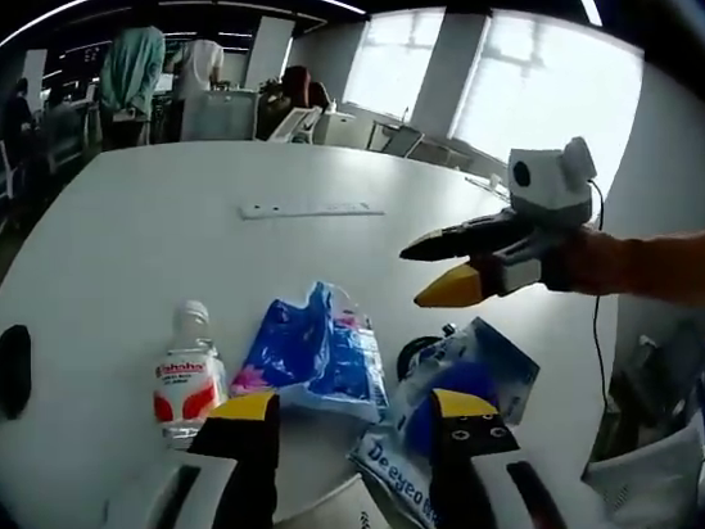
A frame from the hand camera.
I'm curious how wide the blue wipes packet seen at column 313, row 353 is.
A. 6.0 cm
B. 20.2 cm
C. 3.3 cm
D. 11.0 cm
D. 11.0 cm
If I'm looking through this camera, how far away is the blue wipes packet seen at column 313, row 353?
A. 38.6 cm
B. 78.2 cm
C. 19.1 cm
C. 19.1 cm
